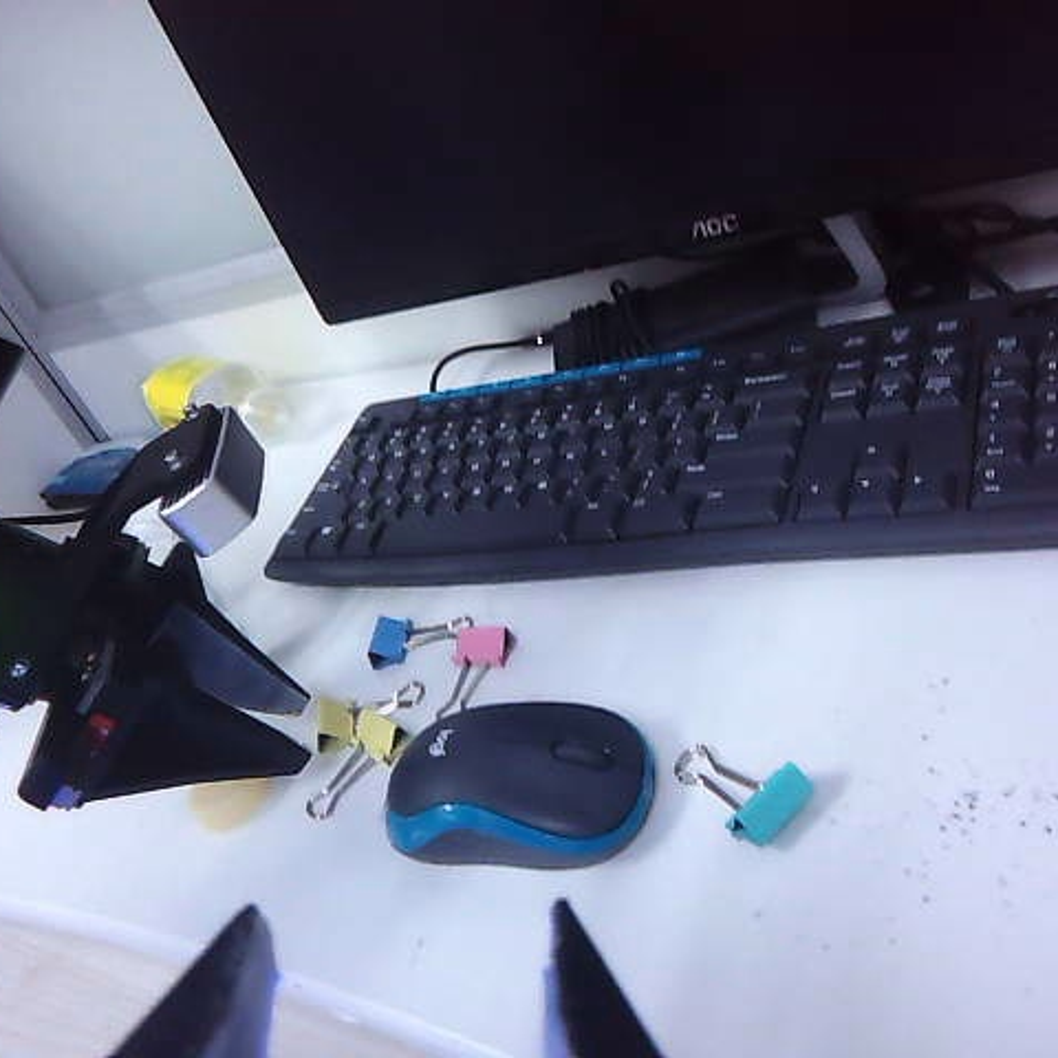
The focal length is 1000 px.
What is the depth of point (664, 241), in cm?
49.5
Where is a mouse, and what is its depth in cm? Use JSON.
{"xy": [519, 783], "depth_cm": 32.8}
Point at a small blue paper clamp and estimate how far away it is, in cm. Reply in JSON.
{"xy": [776, 799], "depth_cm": 30.6}
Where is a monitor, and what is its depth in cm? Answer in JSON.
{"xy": [435, 153], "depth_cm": 51.7}
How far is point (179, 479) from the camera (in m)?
0.328
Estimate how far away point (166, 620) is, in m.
0.371
